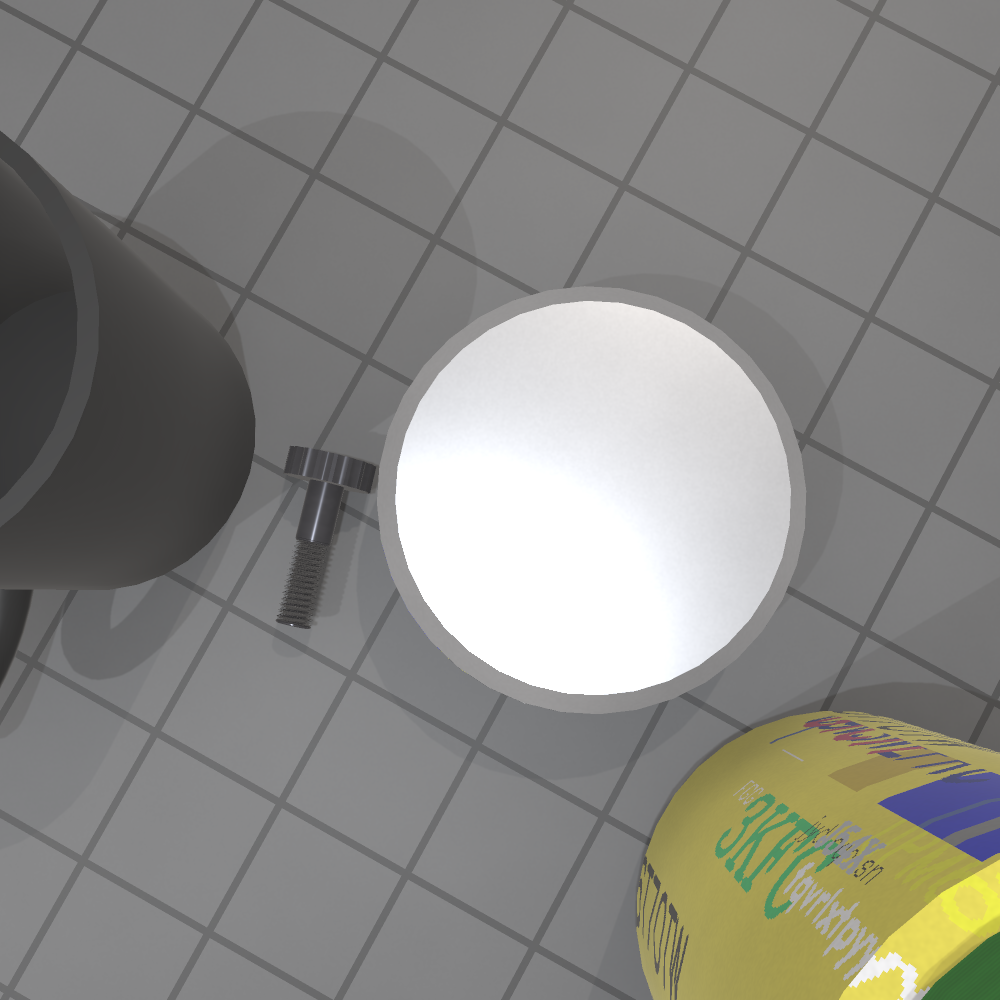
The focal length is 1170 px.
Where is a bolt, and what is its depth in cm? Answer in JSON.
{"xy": [317, 521], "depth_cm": 24.9}
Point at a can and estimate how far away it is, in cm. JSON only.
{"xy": [591, 500], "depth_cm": 22.7}
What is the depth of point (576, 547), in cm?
22.6
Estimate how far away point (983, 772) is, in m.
0.166
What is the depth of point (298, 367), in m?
0.265
